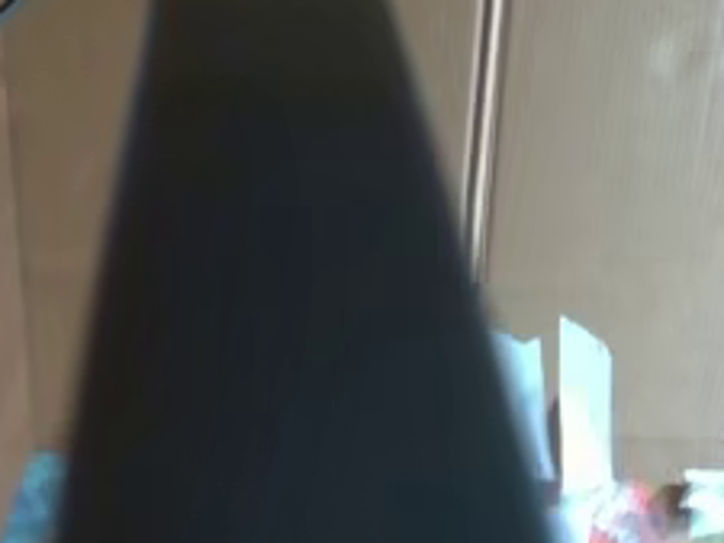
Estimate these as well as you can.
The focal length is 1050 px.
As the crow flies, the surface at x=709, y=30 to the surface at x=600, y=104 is 11.0 cm.
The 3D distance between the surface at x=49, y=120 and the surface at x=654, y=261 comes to 59.5 cm.
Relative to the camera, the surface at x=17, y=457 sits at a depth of 100.4 cm.
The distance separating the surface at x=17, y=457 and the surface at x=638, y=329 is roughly 62.5 cm.
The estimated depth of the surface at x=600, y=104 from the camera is 99.3 cm.
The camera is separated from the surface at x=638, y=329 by 110.5 cm.
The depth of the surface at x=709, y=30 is 96.7 cm.
